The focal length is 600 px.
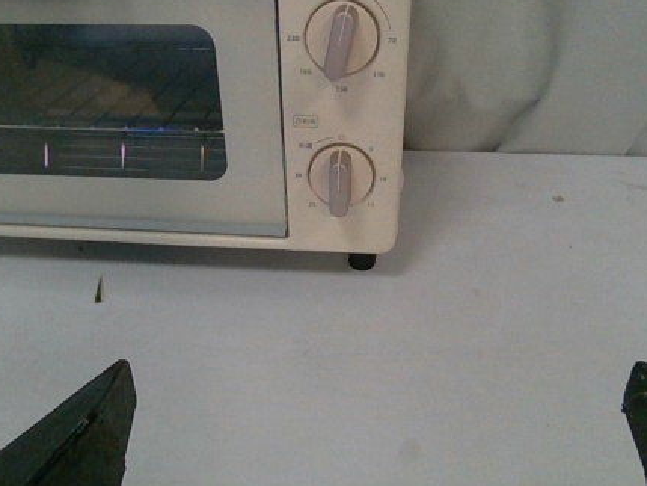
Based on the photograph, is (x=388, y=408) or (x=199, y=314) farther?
(x=199, y=314)

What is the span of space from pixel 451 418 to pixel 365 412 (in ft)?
0.137

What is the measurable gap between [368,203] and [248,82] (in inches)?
3.69

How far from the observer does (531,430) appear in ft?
0.940

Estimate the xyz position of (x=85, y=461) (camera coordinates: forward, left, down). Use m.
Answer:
(0.081, 0.032, 0.030)

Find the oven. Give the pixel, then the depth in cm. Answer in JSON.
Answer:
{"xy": [62, 212], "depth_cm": 36.9}

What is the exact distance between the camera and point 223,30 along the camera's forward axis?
0.983 ft

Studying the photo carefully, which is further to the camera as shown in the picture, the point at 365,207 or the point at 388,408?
the point at 365,207

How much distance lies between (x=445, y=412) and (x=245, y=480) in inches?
4.03

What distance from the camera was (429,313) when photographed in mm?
360

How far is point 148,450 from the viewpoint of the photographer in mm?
275

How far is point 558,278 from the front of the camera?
1.286 ft

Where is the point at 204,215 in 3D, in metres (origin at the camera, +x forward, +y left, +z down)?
(0.359, 0.071, -0.017)

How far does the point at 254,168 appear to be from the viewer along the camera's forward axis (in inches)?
13.39

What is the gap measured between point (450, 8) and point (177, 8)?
269mm

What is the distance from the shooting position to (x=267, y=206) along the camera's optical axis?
35.2cm

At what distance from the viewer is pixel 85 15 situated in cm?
30.1

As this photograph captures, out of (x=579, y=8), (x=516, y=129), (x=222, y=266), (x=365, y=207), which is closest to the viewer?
(x=365, y=207)
